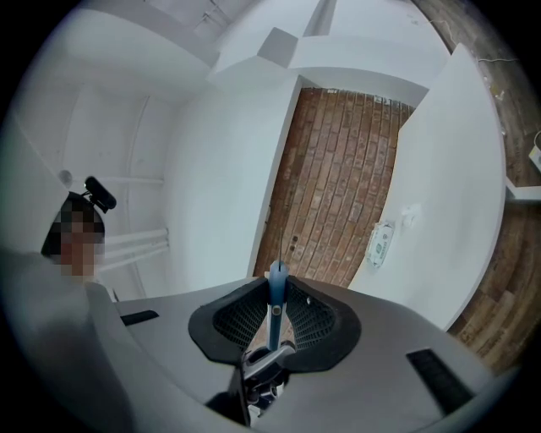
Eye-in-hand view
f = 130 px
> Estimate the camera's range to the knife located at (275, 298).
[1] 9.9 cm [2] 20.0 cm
[1]
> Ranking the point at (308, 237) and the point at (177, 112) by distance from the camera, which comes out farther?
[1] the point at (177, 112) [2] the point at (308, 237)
[1]
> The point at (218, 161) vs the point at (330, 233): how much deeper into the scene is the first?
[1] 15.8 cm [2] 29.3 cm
[1]
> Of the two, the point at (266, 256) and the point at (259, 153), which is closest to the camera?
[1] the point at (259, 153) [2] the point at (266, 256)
[1]
